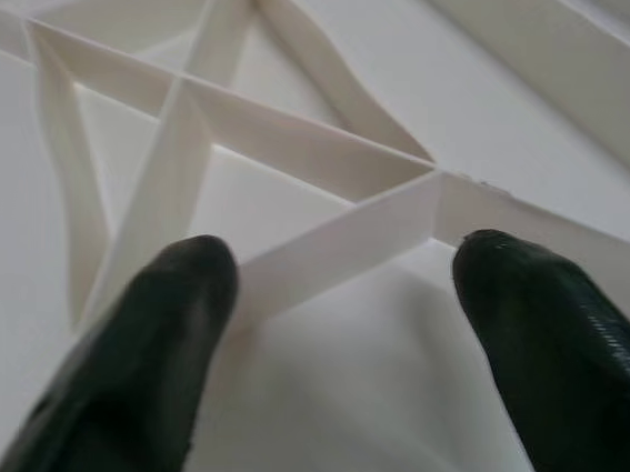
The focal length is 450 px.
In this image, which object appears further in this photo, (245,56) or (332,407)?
(245,56)

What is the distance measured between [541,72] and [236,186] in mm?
113

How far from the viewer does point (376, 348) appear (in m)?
0.119

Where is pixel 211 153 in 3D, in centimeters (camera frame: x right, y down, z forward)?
(-3.7, -2.9, 15.8)

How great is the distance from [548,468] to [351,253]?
67 mm

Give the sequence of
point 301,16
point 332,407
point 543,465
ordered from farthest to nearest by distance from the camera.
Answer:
point 301,16 → point 332,407 → point 543,465

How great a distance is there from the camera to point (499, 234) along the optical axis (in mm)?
92

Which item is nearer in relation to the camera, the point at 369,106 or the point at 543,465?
the point at 543,465

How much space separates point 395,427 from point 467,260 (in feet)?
0.149

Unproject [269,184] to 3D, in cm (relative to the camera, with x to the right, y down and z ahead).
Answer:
(-1.6, -1.7, 15.1)

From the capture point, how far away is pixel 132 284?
0.072m

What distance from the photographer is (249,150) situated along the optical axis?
0.152 metres

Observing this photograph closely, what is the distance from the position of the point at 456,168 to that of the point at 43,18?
16.2cm

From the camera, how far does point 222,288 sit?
0.281 ft

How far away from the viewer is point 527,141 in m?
0.149

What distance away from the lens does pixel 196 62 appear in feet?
0.511

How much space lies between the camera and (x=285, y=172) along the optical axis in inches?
5.96

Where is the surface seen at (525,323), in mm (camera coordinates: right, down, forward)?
(34, 14, 73)

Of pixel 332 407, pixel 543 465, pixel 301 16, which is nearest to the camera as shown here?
pixel 543 465

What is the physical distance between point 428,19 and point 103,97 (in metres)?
0.133

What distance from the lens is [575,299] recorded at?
2.62 inches

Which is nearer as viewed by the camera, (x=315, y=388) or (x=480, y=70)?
(x=315, y=388)

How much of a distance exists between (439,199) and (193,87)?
0.083 meters
